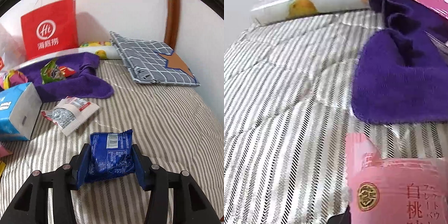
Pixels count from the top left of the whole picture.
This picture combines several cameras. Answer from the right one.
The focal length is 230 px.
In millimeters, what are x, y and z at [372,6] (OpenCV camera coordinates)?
(40, -145, 290)

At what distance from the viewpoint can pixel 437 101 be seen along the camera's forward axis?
13.6cm

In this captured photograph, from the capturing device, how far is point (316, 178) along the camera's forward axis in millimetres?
140

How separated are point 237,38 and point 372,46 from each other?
28.3 cm

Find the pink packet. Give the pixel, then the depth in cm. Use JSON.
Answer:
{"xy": [398, 202], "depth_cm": 8.1}

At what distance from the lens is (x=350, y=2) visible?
0.997 feet

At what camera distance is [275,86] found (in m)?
0.222

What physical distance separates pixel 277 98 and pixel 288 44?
0.105 meters

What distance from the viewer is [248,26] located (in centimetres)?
37.4

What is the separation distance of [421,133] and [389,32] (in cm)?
8.4

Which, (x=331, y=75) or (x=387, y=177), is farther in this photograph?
(x=331, y=75)

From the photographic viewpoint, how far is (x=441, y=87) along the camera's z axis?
131mm

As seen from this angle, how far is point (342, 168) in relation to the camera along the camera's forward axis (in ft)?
0.461

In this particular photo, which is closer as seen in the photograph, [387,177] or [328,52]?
[387,177]

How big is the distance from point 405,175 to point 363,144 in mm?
29

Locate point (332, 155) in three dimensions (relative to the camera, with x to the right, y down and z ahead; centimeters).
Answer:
(-0.3, 2.8, 14.9)

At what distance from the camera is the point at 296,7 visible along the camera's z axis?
0.315 metres

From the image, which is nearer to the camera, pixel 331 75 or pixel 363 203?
pixel 363 203
